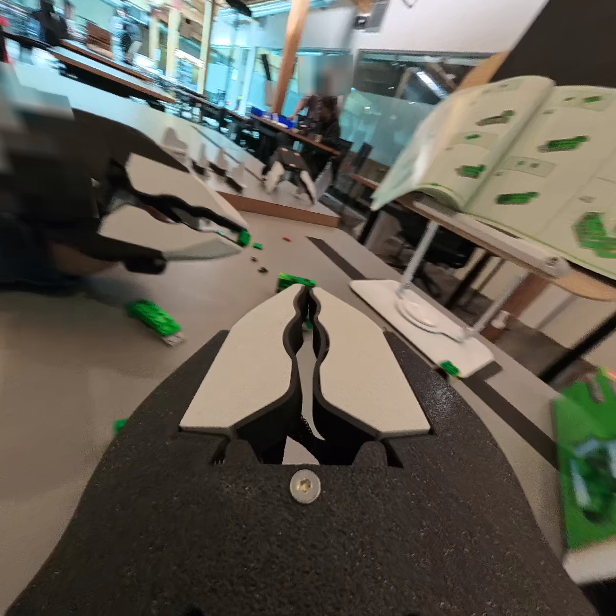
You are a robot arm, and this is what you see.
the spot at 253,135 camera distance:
408.3 cm
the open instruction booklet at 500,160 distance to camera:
33.4 cm
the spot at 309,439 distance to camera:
19.8 cm
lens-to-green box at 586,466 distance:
23.5 cm
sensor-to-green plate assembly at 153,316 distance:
22.3 cm
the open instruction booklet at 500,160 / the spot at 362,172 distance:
521.8 cm
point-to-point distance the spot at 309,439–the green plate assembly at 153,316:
16.6 cm
